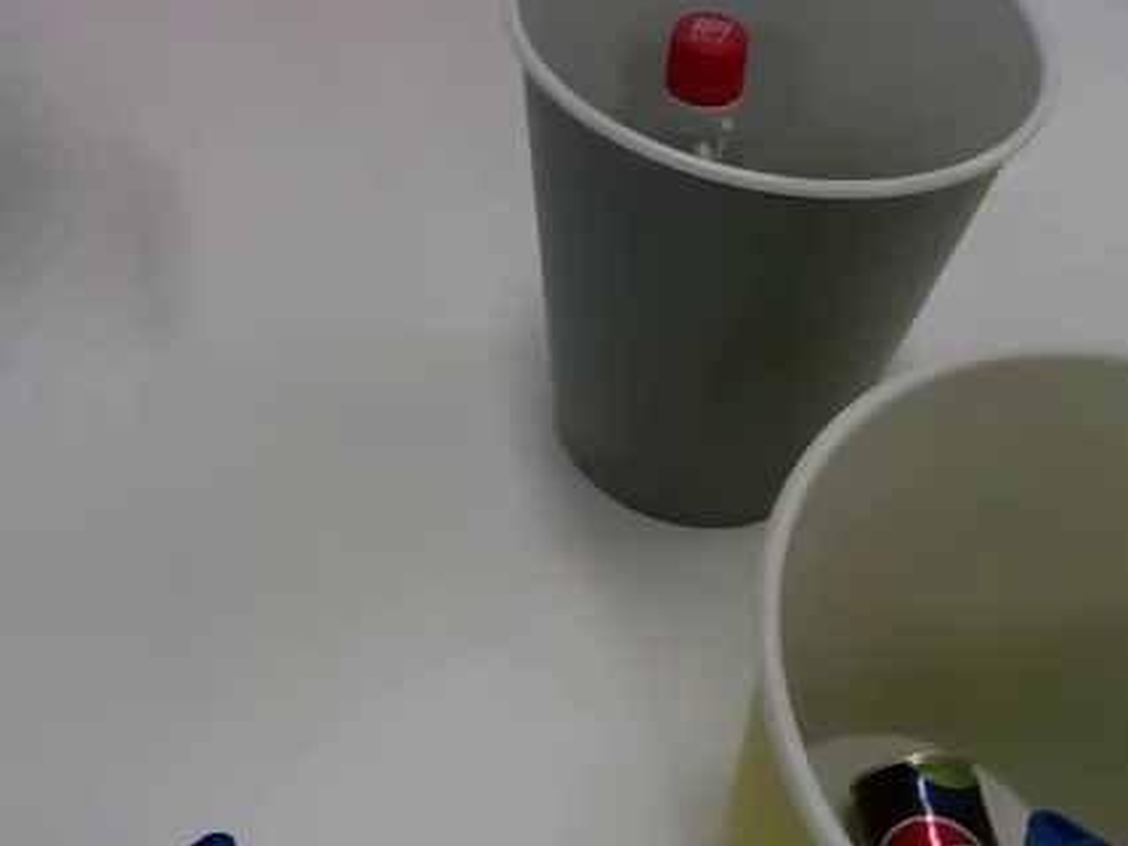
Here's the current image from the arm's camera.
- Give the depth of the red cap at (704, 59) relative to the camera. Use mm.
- 400 mm.
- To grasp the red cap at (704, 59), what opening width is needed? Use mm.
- 29 mm.
